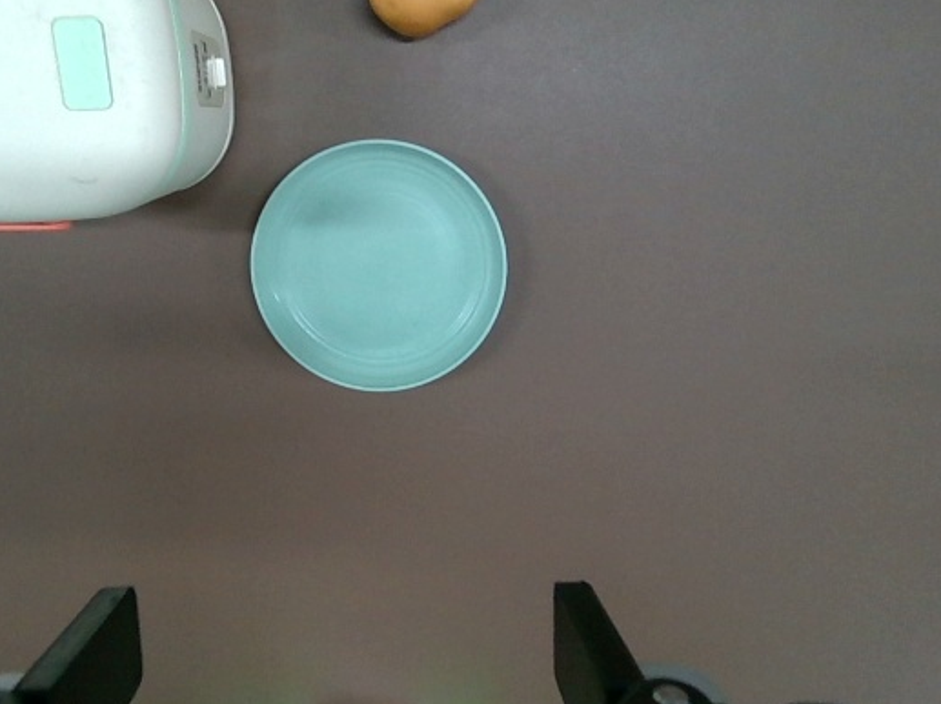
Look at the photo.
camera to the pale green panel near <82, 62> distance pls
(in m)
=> 0.353 meters.
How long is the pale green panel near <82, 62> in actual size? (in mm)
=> 45 millimeters.
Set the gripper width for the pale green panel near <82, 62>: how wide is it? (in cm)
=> 2.6 centimeters.
